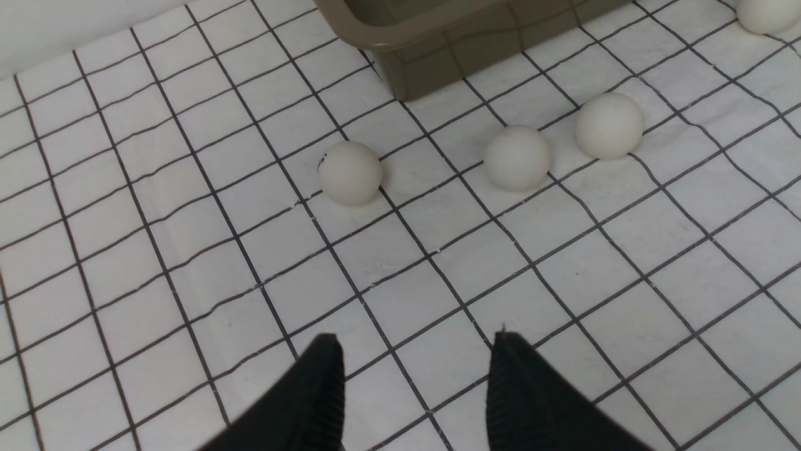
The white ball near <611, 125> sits 34.0 centimeters from the camera.
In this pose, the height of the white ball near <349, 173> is 3.6 centimeters.
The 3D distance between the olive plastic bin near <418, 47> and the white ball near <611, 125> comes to 12.4 centimeters.
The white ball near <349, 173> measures 3.9 centimeters across.
